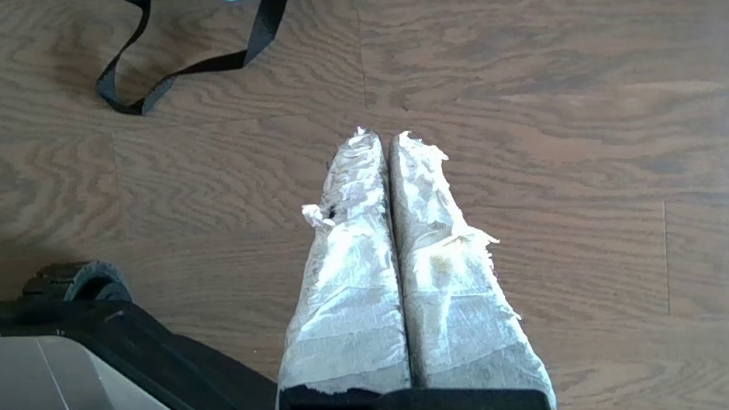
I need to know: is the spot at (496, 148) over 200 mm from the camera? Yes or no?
yes
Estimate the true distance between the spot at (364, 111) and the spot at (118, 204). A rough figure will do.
311 mm
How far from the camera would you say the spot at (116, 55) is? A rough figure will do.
550 mm
